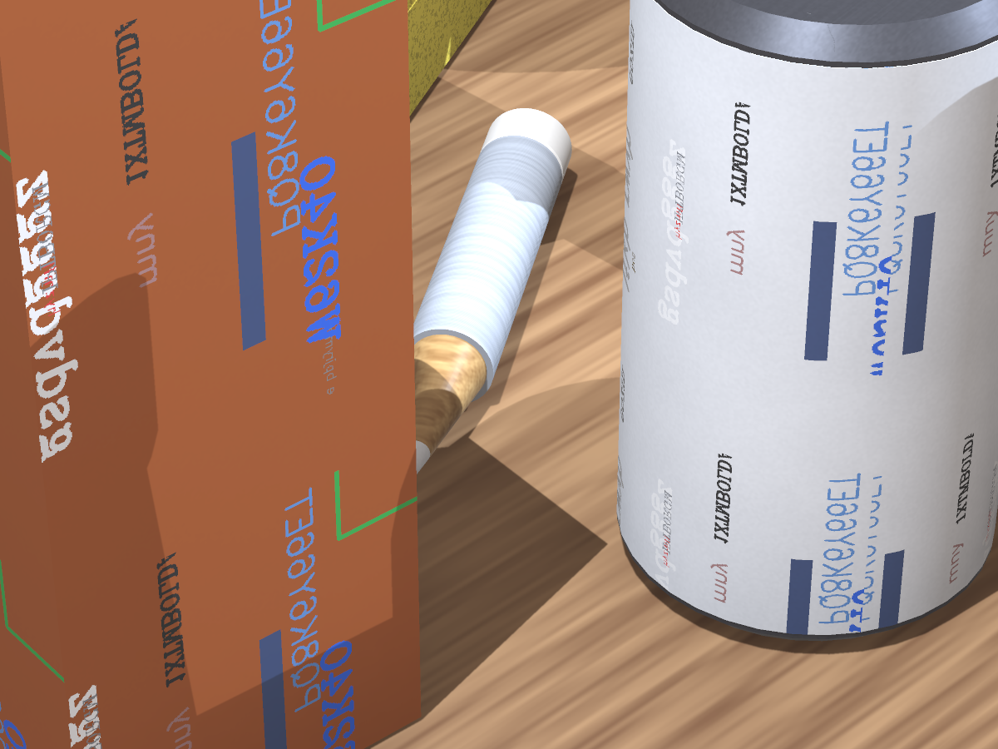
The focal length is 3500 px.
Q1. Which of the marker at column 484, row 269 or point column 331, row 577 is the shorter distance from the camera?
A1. Point column 331, row 577.

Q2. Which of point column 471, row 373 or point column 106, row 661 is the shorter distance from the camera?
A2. Point column 106, row 661.

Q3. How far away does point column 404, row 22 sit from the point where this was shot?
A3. Approximately 49.5 centimeters.

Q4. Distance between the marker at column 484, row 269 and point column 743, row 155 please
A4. Approximately 12.4 centimeters.

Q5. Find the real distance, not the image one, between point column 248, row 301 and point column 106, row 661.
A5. Approximately 6.0 centimeters.

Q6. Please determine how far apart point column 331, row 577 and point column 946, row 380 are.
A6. Approximately 10.4 centimeters.

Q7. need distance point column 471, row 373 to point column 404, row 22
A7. Approximately 14.7 centimeters.

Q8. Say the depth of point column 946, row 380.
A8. Approximately 56.0 centimeters.

